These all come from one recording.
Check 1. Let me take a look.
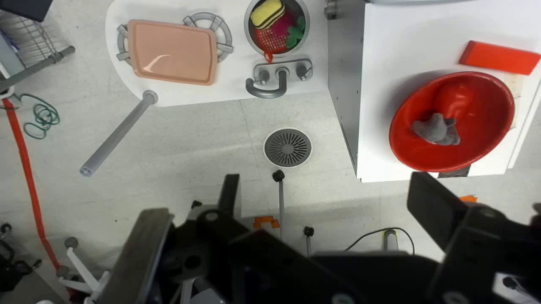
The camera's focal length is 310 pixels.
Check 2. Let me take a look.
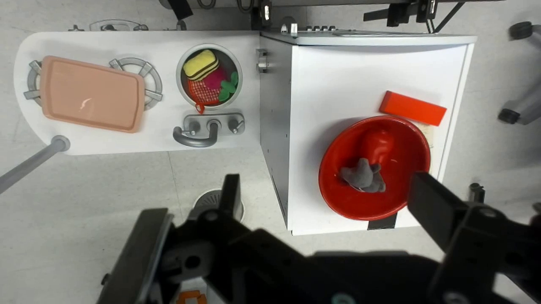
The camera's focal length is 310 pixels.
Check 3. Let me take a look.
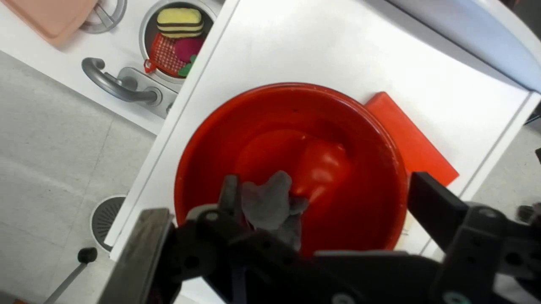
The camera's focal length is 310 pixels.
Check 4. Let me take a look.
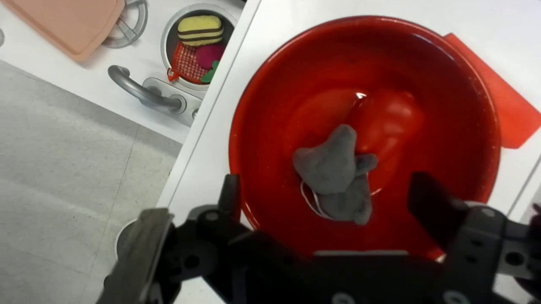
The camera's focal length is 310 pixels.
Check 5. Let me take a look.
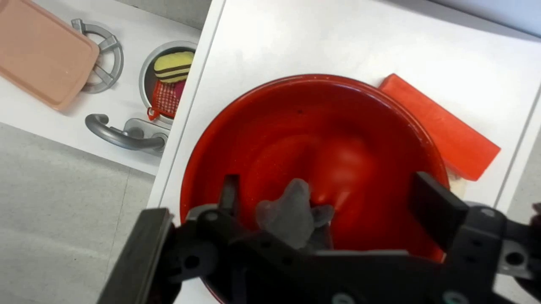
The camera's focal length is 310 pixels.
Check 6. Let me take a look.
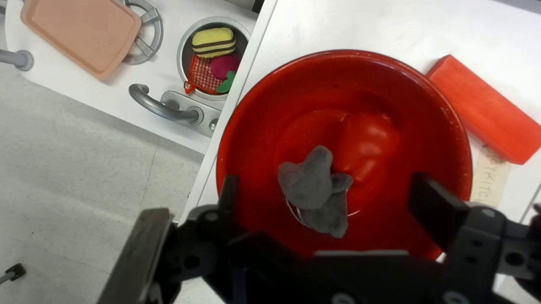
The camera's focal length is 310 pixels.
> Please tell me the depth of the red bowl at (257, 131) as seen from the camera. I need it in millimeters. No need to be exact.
Around 211 millimeters
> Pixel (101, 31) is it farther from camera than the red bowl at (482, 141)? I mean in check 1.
Yes
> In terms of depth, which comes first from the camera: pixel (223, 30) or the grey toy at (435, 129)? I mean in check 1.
The grey toy at (435, 129)
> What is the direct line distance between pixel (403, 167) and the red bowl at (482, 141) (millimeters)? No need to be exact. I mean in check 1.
Around 125 millimeters
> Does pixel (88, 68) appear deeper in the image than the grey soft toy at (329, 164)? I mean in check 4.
Yes
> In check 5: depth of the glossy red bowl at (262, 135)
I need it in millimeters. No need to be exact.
Around 220 millimeters
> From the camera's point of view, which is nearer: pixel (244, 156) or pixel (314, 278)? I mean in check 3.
Pixel (314, 278)
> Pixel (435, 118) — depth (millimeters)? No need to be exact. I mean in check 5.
Around 218 millimeters
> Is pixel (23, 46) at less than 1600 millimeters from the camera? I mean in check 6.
Yes
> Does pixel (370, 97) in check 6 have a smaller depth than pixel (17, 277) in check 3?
Yes
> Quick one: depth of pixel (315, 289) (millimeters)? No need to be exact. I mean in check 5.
Around 72 millimeters
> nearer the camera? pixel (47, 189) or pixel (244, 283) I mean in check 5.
Pixel (244, 283)
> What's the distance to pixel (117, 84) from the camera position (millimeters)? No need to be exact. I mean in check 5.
Around 624 millimeters
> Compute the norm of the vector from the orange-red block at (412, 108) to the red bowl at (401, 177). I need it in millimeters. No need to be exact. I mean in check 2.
Around 105 millimeters
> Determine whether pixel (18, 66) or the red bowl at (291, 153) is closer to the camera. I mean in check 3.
The red bowl at (291, 153)
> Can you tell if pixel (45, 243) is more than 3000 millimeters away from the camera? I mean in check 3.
No
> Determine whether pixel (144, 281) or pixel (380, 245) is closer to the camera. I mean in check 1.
Pixel (144, 281)
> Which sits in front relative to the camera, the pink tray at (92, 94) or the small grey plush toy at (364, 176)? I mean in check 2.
The small grey plush toy
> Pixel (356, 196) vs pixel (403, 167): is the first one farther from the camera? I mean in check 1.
Yes
